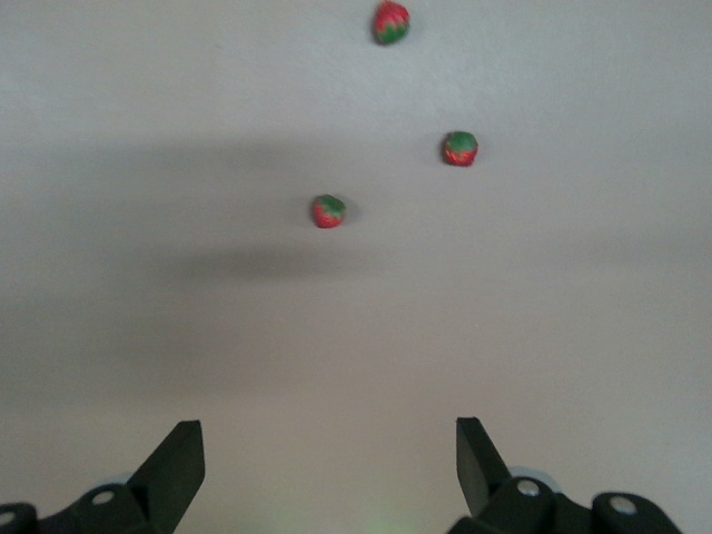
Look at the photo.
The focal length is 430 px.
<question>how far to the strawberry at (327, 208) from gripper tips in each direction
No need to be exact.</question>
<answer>2 cm to the left; 9 cm up; 27 cm forward</answer>
